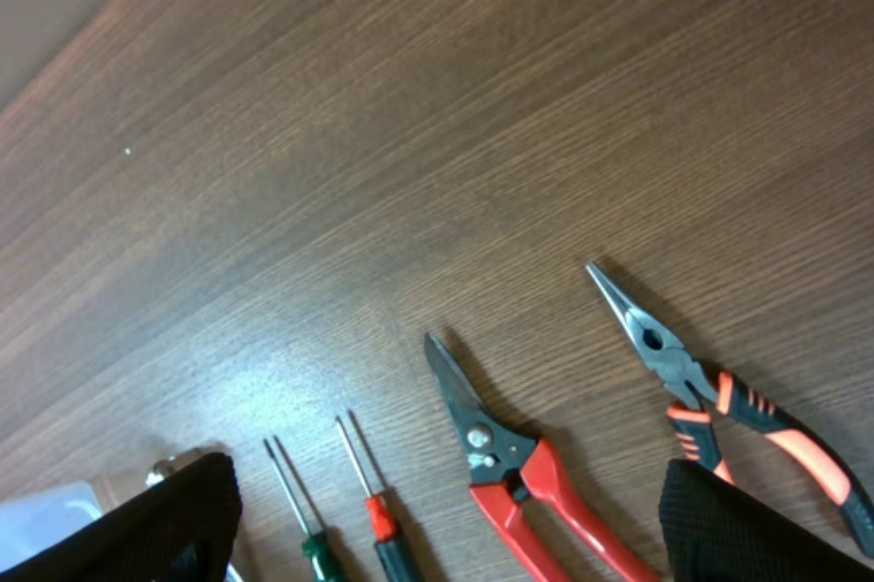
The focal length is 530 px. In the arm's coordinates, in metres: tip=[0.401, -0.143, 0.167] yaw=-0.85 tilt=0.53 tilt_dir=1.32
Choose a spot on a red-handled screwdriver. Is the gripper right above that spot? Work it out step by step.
Red-handled screwdriver: pixel (390, 547)
Going straight down, the gripper lands at: (561, 358)
Offset right in the image ~ -0.089 m
Offset up in the image ~ -0.106 m
Image right, in the arm's axes = (cos(yaw), sin(yaw)) = (cos(-0.85), sin(-0.85)) = (0.660, -0.751)
Image up, in the arm's axes = (-sin(yaw), cos(yaw)) = (0.751, 0.660)
Move = offset right * image right + offset up * image up = -0.089 * (0.660, -0.751) + (-0.106) * (0.751, 0.660) = (-0.138, -0.003) m
New position = tip + move = (0.401, -0.143) + (-0.138, -0.003) = (0.263, -0.146) m
Distance to move = sqrt((-0.138)**2 + (-0.003)**2) = 0.138 m
Lined up (within 0.02 m)? 0.138 >= 0.02, so no
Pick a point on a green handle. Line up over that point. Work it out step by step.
Green handle: pixel (314, 544)
Going straight down, the gripper lands at: (561, 358)
Offset right in the image ~ -0.141 m
Offset up in the image ~ -0.117 m
Image right, in the arm's axes = (cos(yaw), sin(yaw)) = (cos(-0.85), sin(-0.85)) = (0.660, -0.751)
Image up, in the arm's axes = (-sin(yaw), cos(yaw)) = (0.751, 0.660)
Move = offset right * image right + offset up * image up = -0.141 * (0.660, -0.751) + (-0.117) * (0.751, 0.660) = (-0.181, 0.029) m
New position = tip + move = (0.401, -0.143) + (-0.181, 0.029) = (0.220, -0.114) m
Distance to move = sqrt((-0.181)**2 + 0.029**2) = 0.183 m
Lined up before the move (within 0.02 m)? 0.183 >= 0.02, so no
